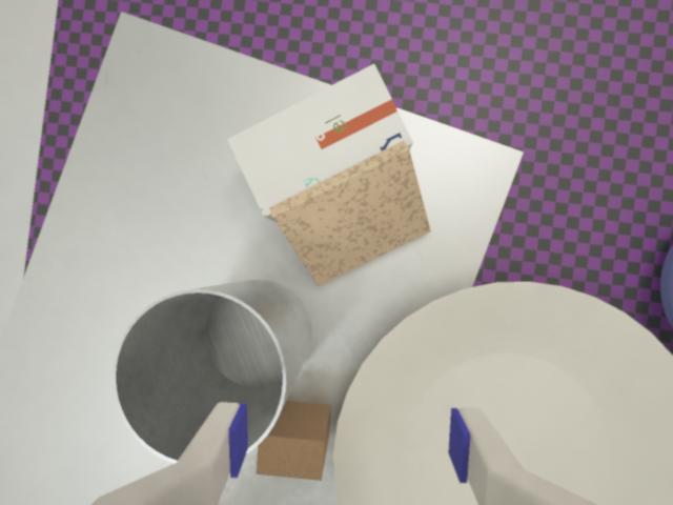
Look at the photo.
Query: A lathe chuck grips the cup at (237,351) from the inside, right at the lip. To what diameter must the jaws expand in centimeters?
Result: 7.8
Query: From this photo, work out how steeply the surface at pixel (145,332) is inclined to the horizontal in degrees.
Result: 90
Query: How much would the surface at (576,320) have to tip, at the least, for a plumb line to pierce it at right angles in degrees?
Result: 26
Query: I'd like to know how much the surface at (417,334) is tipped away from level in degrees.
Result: 26
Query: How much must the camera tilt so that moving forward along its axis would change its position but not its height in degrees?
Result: 87
